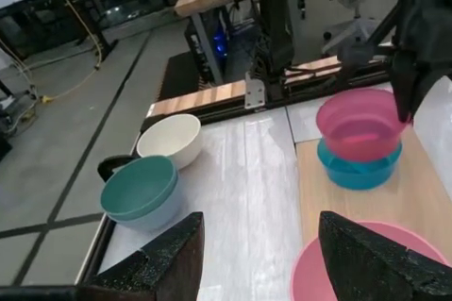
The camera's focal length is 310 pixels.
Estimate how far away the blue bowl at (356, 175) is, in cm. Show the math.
Actual size: about 9.7 cm
Edges: (322, 163), (394, 167)
Size in pixels = sqrt((394 - 322)^2 + (167 - 163)^2) = 72 px
Distance = focal length * actual size / size in pixels = 310 * 9.7 / 72 = 41.8 cm
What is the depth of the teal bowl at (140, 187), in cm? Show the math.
Actual size: about 14.8 cm
Edges: (106, 212), (172, 163)
Size in pixels = sqrt((172 - 106)^2 + (212 - 163)^2) = 82 px
Distance = focal length * actual size / size in pixels = 310 * 14.8 / 82 = 56.0 cm
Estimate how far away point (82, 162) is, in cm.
213.0
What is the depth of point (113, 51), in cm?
361.0
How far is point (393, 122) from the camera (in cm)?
40.6
